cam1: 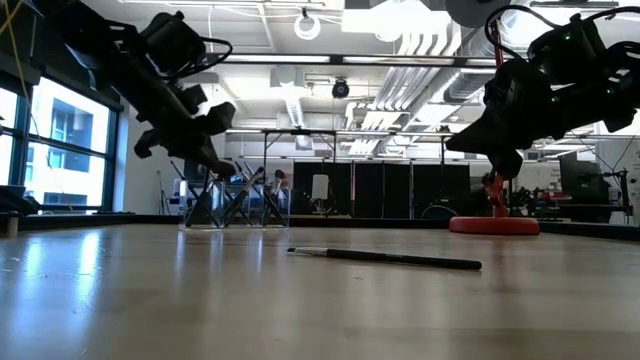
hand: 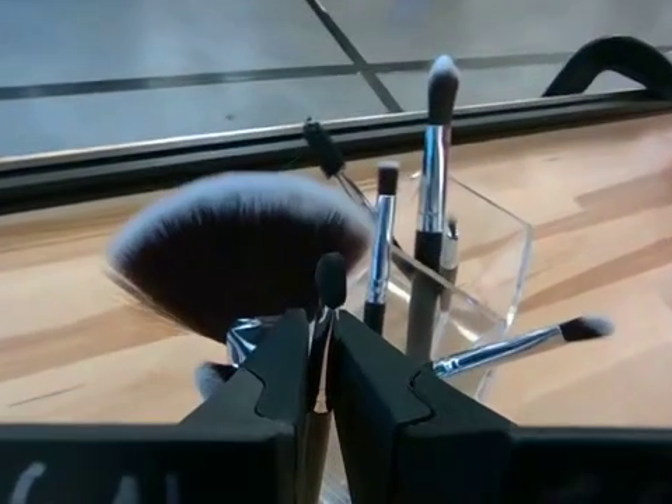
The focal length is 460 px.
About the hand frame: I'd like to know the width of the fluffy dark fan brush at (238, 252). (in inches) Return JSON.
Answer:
{"value_in": 1.6}
